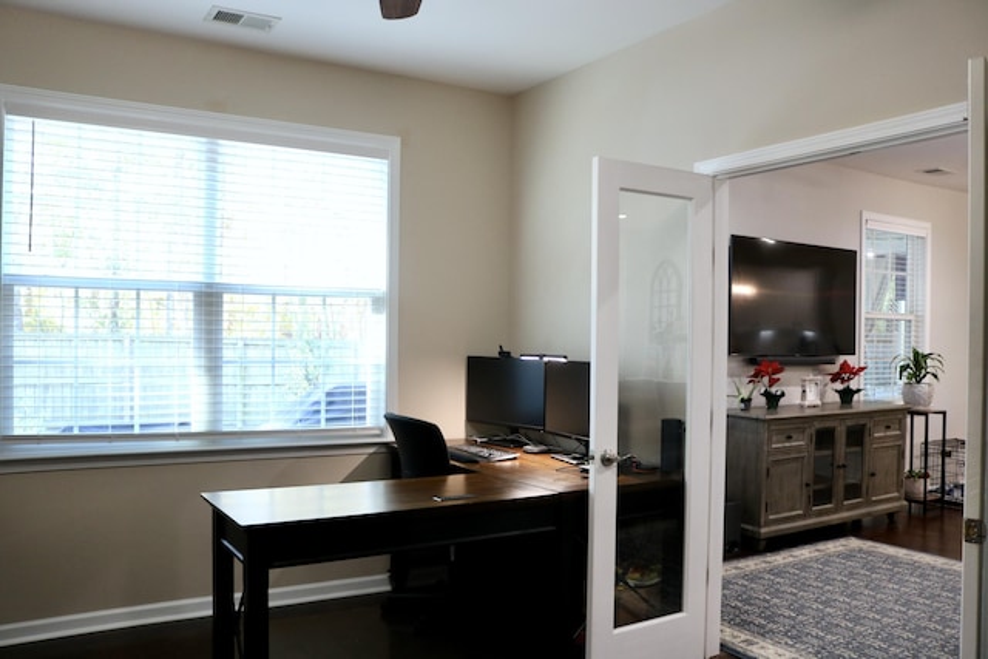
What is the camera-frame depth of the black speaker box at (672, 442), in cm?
342.8
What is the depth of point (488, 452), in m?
4.148
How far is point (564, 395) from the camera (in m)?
4.078
